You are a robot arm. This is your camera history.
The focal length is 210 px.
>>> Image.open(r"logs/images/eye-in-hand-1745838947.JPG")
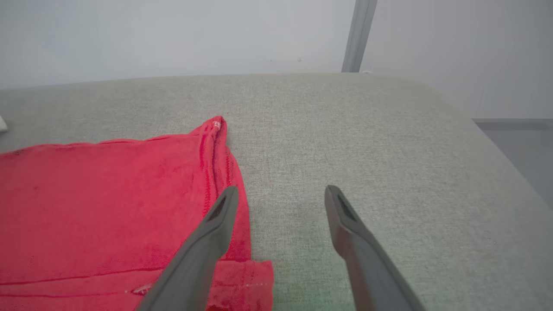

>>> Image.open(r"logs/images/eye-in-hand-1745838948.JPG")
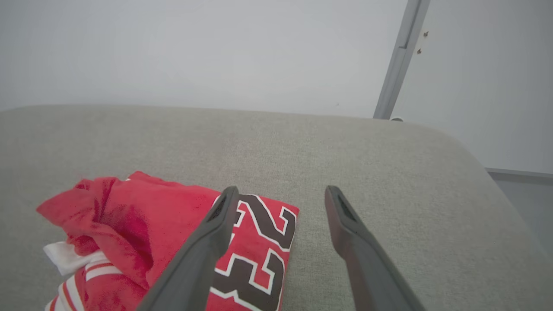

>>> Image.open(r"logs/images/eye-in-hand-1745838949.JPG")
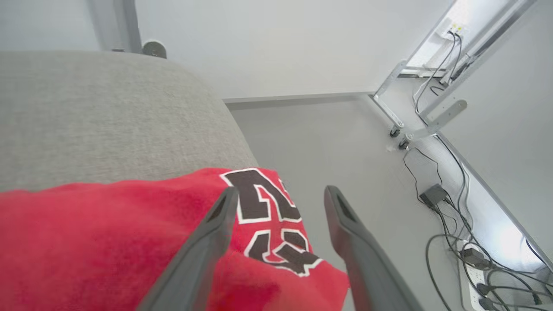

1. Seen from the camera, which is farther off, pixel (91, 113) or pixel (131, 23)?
Pixel (131, 23).
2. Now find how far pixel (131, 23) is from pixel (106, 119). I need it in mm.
238 mm.
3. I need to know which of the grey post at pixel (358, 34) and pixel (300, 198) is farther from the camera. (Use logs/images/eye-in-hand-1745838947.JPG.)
The grey post at pixel (358, 34).
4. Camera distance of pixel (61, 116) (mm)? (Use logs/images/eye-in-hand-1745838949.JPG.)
197 mm.
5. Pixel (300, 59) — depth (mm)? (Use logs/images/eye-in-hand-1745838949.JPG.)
627 mm.
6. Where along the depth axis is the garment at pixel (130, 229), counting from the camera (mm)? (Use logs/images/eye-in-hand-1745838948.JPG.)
167 mm.
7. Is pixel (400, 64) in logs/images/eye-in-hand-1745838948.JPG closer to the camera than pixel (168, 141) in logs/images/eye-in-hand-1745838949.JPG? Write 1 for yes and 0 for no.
0
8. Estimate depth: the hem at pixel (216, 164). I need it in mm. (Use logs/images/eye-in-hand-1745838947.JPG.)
186 mm.
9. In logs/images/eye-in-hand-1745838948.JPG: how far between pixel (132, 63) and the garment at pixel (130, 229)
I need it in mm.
580 mm.
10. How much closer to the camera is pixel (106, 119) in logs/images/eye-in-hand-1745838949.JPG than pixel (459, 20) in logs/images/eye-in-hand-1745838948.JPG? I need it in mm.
230 mm.
